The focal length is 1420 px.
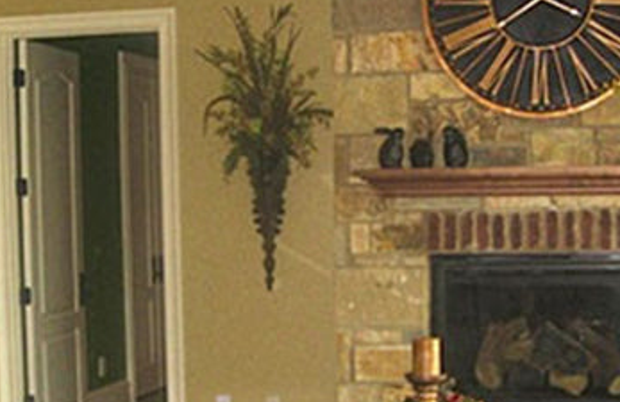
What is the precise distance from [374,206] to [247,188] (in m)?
1.05

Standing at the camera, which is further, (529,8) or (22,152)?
(22,152)

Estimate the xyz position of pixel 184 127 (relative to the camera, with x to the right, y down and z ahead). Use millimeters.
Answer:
(-633, -370, 7316)

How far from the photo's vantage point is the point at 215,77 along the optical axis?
7.26m

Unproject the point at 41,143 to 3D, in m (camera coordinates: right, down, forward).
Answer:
(-1.46, -0.31, 7.89)

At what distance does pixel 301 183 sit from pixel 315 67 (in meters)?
0.58

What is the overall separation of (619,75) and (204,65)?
2226mm

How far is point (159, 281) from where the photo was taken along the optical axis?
10.1 metres

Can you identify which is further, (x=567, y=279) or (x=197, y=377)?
(x=197, y=377)

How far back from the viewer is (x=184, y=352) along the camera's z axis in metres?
7.36

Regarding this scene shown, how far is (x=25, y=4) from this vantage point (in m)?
7.53

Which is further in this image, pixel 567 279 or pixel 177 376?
pixel 177 376

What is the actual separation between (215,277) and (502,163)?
182 cm

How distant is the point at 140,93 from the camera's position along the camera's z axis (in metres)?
9.70

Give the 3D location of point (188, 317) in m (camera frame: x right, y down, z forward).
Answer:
(-0.62, 0.60, 7.34)

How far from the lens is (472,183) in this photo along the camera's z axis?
6.03 meters

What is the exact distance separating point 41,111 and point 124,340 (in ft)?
6.72

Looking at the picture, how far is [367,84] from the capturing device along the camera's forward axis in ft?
20.9

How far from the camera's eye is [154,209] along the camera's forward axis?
32.8 ft

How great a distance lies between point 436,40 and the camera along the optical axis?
6.25 m

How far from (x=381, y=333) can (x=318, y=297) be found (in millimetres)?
876
